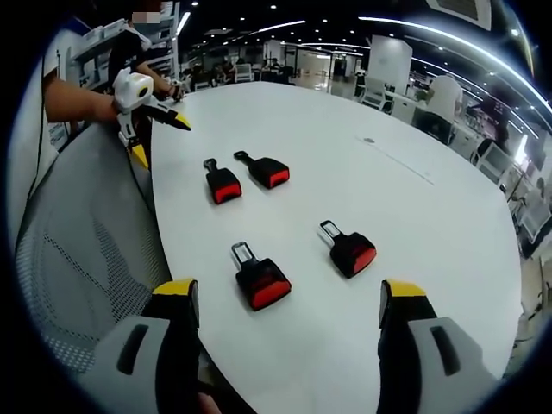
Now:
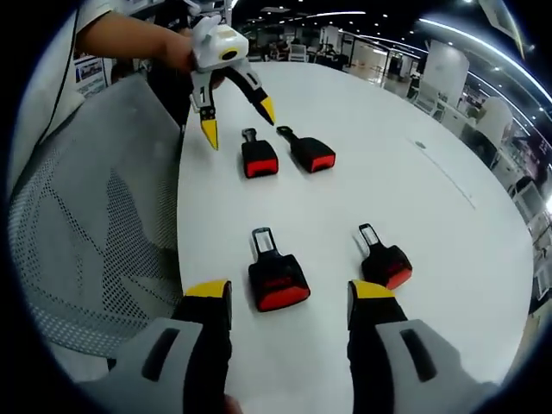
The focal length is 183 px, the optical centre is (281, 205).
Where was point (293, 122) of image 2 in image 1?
[249, 146]
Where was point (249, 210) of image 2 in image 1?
[224, 230]
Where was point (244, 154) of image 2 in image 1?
[210, 184]
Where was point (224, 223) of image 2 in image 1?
[206, 246]
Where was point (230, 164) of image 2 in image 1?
[199, 194]
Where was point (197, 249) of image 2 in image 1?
[188, 272]
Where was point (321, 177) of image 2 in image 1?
[280, 190]
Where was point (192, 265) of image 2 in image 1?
hidden
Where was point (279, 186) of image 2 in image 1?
[245, 206]
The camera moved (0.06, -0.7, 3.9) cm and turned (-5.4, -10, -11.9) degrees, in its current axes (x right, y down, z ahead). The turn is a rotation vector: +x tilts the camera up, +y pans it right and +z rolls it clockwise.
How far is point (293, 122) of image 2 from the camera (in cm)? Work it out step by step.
In image 1: (249, 146)
Lens distortion: too large to triangulate
Estimated depth ~ 41.3 cm
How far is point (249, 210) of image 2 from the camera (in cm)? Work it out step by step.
In image 1: (224, 230)
Lens distortion: small
Without the rotation = (224, 230) rotated by (5.4, 10, 11.9) degrees = (256, 204)
Parallax in x = 256 - 249 = 7 px, too small to triangulate
Estimated depth ~ 23.3 cm
